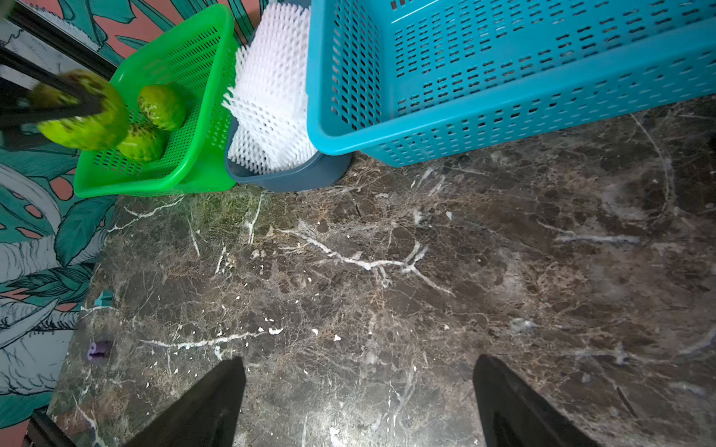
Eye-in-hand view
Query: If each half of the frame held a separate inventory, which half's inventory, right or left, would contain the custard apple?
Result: left
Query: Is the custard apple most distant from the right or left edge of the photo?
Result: right
